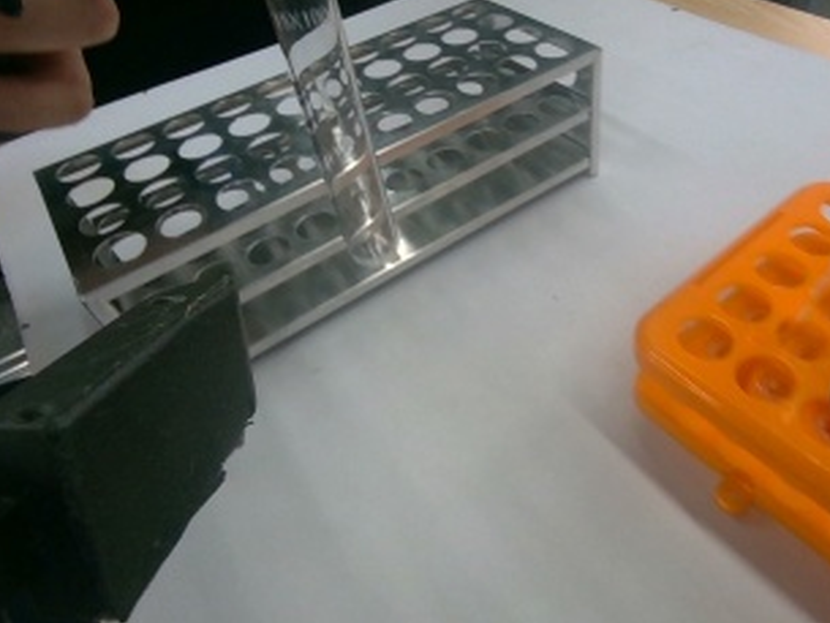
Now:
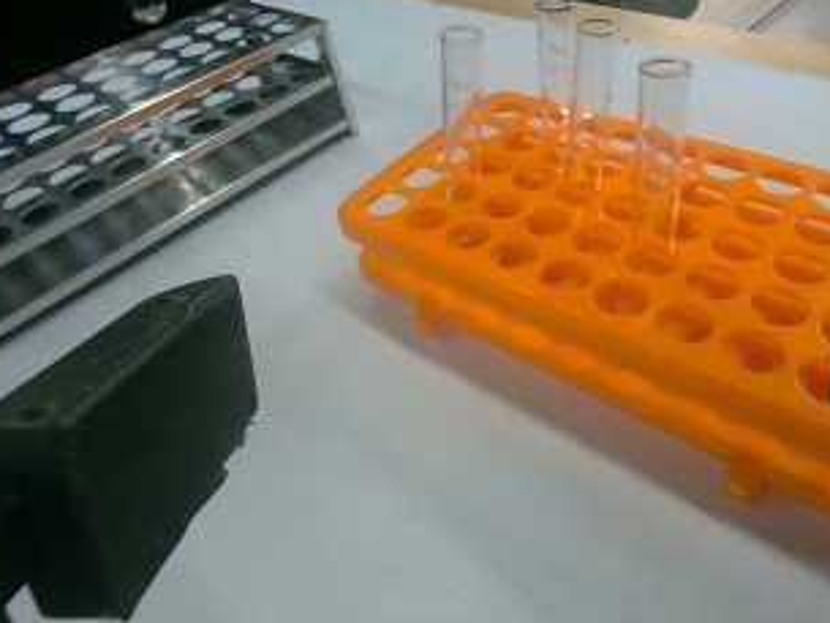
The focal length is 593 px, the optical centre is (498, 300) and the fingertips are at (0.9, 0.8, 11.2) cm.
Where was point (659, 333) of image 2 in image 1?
out of view
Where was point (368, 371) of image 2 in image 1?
[639, 538]
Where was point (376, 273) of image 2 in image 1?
[658, 407]
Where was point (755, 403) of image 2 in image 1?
out of view
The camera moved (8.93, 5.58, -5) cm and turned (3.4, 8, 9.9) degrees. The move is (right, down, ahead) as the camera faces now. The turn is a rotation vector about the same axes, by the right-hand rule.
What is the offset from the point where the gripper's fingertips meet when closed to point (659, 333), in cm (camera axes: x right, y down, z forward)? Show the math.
In image 1: out of view, so can't triangulate
Estimated depth ≈ 18.7 cm
Right of the camera = (x − centre x) × depth / focal length = (659 − 498) × 18.7 / 593 = 5.1 cm
Down from the camera = (y − centre y) × depth / focal length = (333 − 300) × 18.7 / 593 = 1.0 cm
Offset = (right, down, depth) − fingertips = (5.1, 1.0, 18.7) − (0.9, 0.8, 11.2) = (4.2, 0.2, 7.5) cm
Between the fingers? no
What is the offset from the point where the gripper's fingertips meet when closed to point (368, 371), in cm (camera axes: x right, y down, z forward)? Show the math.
In image 1: (639, 538)
Lens distortion: small
With the camera's turn undone = (639, 538) rotated by (-3.4, -8, -9.9) degrees = (598, 552)
Parallax in x = 598 − 368 = 230 px
Pixels from centre = 598 − 498 = 100 px
Depth = (focal length × move right − pixels from centre × move ahead) / parallax = (593 × 8.93 − 100 × (-5)) / 230 = (5295.49 − (-500)) / 230 = 5795.49 / 230 = 25.2 cm
Right of the camera = (x − centre x) × depth / focal length = (368 − 498) × 25.2 / 593 = -5.5 cm
Down from the camera = (y − centre y) × depth / focal length = (371 − 300) × 25.2 / 593 = 3.0 cm
Offset = (right, down, depth) − fingertips = (-5.5, 3.0, 25.2) − (0.9, 0.8, 11.2) = (-6.4, 2.2, 14.0) cm
Between the fingers? no
